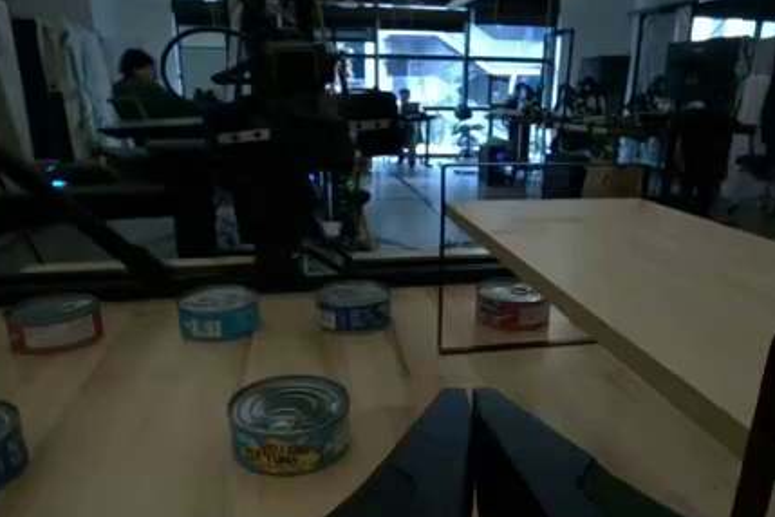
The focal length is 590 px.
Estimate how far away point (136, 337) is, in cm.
59.9
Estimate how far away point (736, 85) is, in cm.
319.6
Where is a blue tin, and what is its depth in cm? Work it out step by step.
Location: (351, 300)
Endpoints: (318, 307), (389, 307)
Apparent size = 389 - 318 = 71 px
Physical size ≈ 7.4 cm
Distance from the camera = focal length × physical size / apparent size = 590 × 7.4 / 71 = 61.5 cm
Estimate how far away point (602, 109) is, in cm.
392.1
